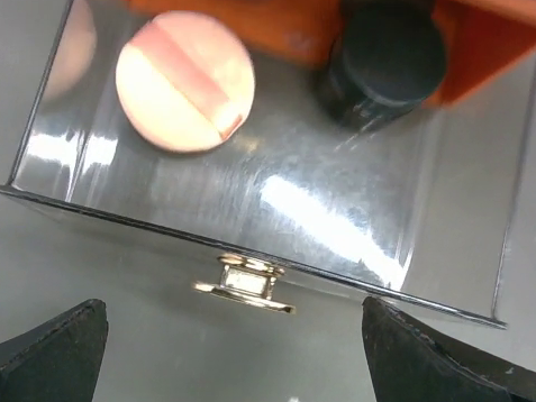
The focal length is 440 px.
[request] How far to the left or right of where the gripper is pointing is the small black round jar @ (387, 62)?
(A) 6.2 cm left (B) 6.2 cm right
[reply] B
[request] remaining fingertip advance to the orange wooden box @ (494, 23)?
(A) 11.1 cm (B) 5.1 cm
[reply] A
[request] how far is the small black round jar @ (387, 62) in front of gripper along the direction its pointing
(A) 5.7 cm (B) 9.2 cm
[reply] B
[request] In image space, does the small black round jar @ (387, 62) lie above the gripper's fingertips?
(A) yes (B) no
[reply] A
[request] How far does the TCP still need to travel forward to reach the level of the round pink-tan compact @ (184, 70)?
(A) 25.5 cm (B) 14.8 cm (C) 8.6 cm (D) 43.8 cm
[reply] C
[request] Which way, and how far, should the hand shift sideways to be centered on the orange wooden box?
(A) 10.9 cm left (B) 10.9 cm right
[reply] B
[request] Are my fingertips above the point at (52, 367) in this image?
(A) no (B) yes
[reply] B
